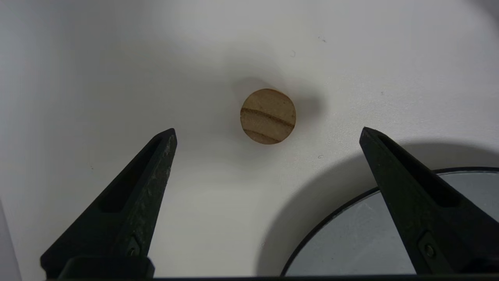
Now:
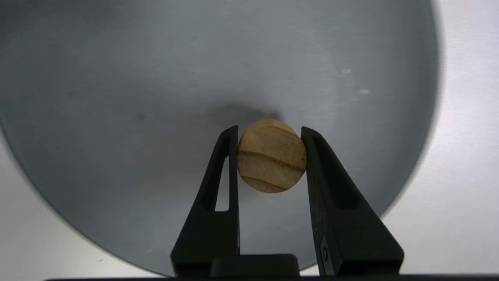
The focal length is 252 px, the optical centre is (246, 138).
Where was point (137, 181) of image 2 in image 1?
out of view
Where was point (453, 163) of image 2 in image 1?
out of view
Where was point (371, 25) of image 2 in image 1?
out of view
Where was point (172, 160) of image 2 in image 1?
out of view
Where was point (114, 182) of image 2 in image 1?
out of view
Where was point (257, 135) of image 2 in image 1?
moved
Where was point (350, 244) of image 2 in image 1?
on the gripper
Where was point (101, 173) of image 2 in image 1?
out of view
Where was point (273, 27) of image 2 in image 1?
out of view
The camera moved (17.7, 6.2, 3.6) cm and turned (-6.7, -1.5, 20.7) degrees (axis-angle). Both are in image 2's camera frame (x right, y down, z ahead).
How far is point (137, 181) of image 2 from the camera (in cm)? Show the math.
Same point in image 1: out of view, so can't triangulate
Estimated depth: about 16.2 cm
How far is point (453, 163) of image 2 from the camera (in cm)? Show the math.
Same point in image 1: out of view, so can't triangulate
Estimated depth: about 15.8 cm
